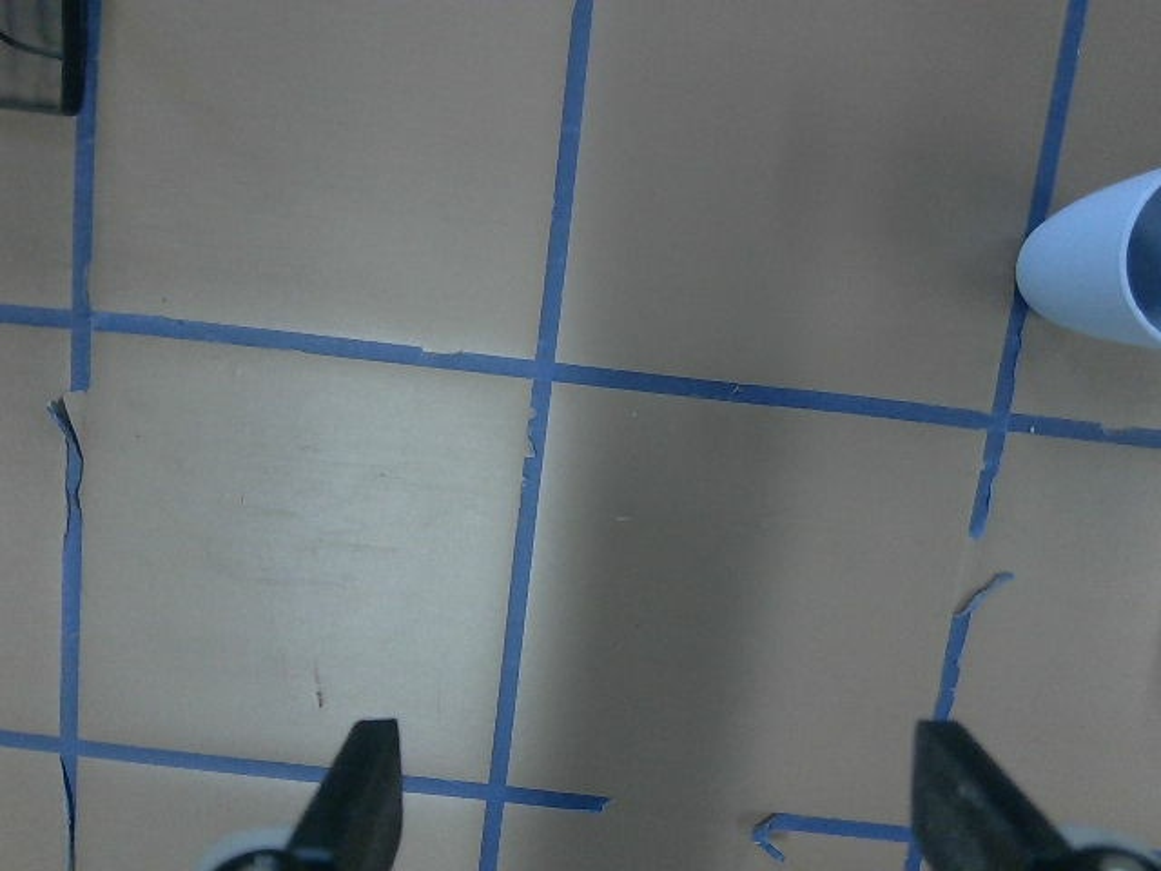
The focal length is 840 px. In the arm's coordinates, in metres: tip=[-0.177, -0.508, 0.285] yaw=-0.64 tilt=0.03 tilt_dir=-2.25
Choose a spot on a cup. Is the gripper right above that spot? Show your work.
Cup: at (1091, 262)
Going straight down, the gripper lands at: (609, 473)
Gap right in the picture ≈ 0.197 m
Gap up in the picture ≈ 0.102 m
Picture right, in the arm's axes = (cos(yaw), sin(yaw)) = (cos(-0.64), sin(-0.64)) = (0.802, -0.597)
Picture up, in the arm's axes = (-sin(yaw), cos(yaw)) = (0.597, 0.802)
Move = gap right × picture right + gap up × picture up = 0.197 × (0.802, -0.597) + 0.102 × (0.597, 0.802) = (0.219, -0.036) m
Target = tip + move = (-0.177, -0.508) + (0.219, -0.036) = (0.042, -0.544) m
Distance to move = √(0.219² + (-0.036)²) = 0.222 m
Lined up (within 0.02 m)? 0.222 ≥ 0.02, so no
